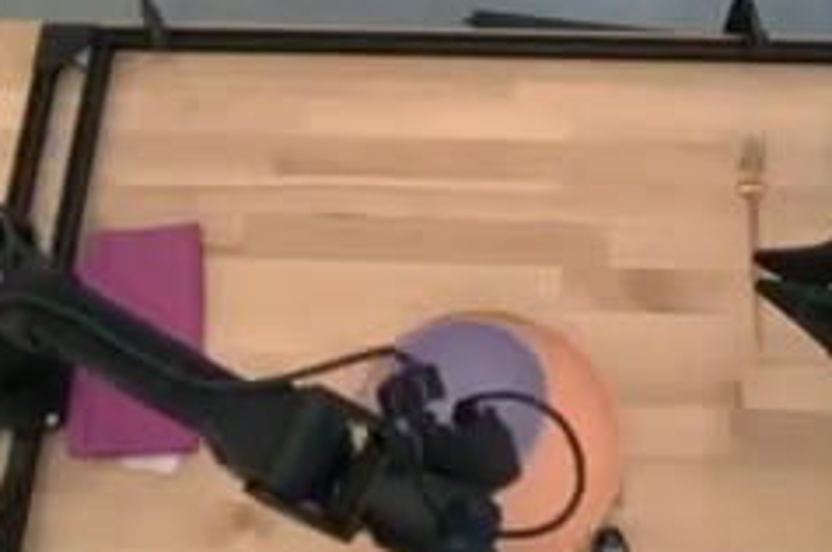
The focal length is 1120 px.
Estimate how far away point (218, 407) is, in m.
0.681
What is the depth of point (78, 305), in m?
0.659
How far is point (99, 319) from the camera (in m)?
0.663
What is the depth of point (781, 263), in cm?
89.6
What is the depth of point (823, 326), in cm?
85.7
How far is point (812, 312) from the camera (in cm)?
85.5
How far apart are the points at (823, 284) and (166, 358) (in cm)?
52.6
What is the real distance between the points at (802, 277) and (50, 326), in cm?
57.2
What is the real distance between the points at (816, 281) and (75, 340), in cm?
57.1
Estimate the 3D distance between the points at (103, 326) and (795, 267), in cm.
53.4
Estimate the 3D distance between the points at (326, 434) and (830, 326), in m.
0.403
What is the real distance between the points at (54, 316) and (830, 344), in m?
0.560
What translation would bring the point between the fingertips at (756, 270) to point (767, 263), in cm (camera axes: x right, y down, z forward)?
1.3, -0.5, 1.7
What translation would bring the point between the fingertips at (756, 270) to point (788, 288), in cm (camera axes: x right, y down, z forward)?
1.8, 1.2, -2.6
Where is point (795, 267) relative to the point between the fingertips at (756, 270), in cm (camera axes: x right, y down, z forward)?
3.5, -0.2, 1.8
